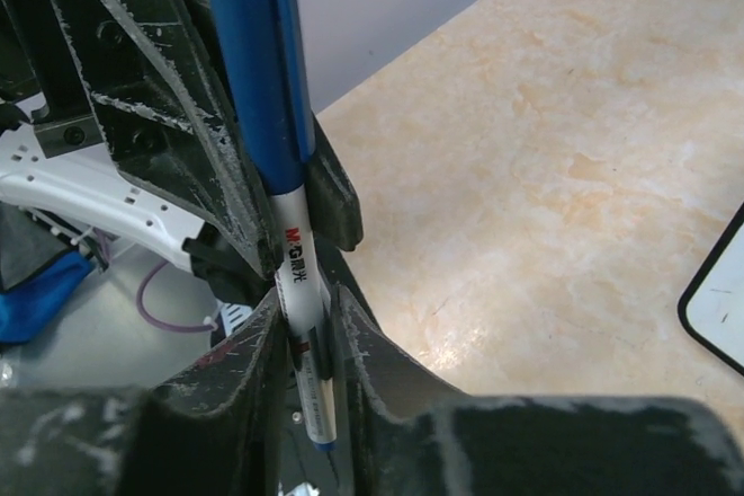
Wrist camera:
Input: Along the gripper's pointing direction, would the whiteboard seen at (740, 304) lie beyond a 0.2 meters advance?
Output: Nope
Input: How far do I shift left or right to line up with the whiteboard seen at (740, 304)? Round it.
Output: From here, 26 centimeters right.
